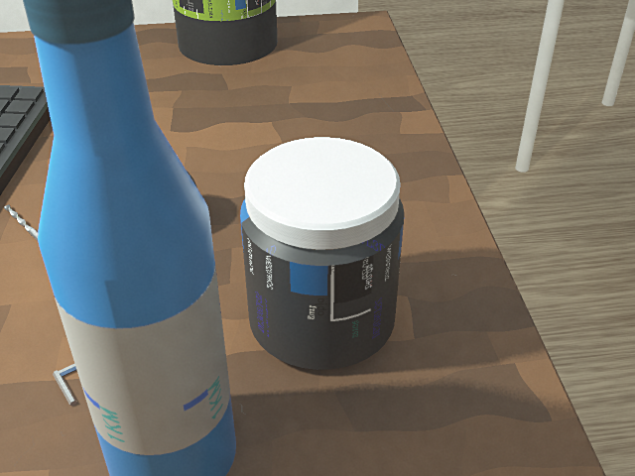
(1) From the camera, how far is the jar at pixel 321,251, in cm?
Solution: Looks like 35.0 cm.
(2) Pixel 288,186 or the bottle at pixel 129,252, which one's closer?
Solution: The nearer one is the bottle at pixel 129,252.
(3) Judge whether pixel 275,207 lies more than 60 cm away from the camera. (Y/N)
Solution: N
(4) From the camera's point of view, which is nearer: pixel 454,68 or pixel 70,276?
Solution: Pretty sure it's pixel 70,276.
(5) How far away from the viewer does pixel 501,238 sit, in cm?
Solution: Its depth is about 149.7 cm.
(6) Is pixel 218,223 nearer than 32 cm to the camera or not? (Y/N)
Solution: N
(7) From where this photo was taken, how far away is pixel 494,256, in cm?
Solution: The depth is 47.0 cm.
